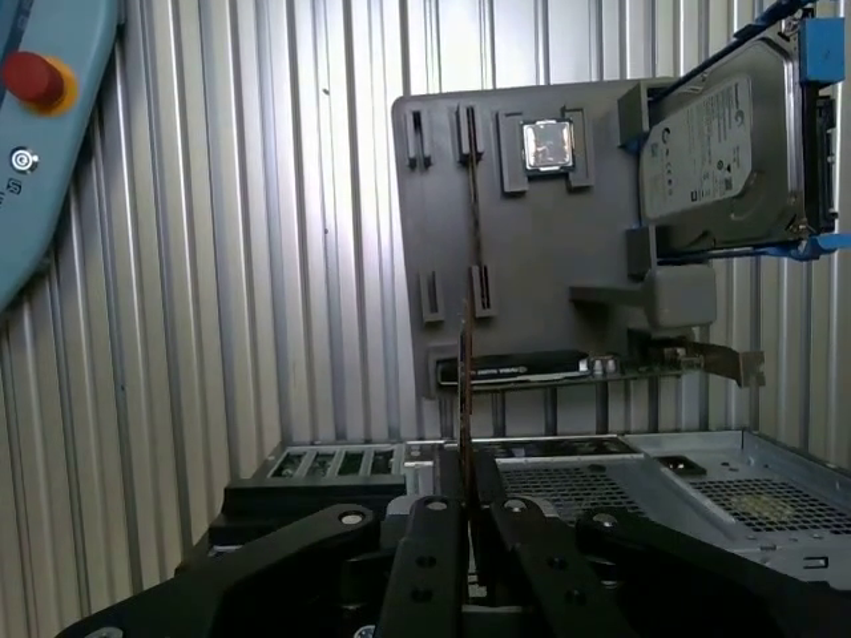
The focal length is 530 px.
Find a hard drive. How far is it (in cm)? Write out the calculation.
Pixel: (734, 173)
Edges: (724, 58), (746, 247)
Span in pixels = √((746 − 724)² + (247 − 58)²) = 190 px
Actual span ≈ 9.8 cm
Depth = focal length × actual span / span in pixels = 530 × 9.8 / 190 = 27.3 cm
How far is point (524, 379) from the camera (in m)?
0.308
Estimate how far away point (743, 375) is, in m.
0.266
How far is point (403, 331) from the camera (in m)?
0.384
